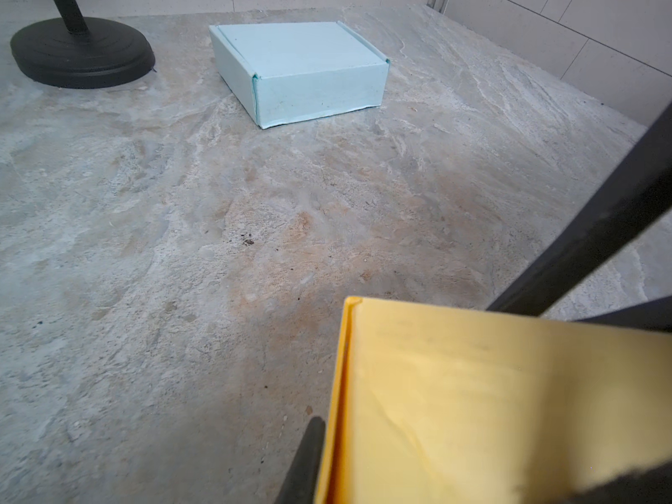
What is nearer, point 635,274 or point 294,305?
point 294,305

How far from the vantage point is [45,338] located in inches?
5.57

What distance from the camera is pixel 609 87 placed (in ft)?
1.63

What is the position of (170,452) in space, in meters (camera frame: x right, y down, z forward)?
(-0.074, 0.084, 0.122)

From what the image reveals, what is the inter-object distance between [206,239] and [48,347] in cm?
9.4

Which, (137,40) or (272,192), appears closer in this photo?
(272,192)

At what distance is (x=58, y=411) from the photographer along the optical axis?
124 millimetres

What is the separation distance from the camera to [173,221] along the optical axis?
0.647 feet

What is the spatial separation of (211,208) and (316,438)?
17.6cm

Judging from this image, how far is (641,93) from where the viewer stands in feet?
1.54

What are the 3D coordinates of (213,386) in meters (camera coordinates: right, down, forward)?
(-0.062, 0.064, 0.140)

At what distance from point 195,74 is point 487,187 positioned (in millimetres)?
328

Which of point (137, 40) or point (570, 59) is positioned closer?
point (137, 40)

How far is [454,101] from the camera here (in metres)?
0.38

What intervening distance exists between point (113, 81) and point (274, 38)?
6.25 inches

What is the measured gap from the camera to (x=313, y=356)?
156mm

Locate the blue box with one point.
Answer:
[299,74]

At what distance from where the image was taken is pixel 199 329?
0.16 metres
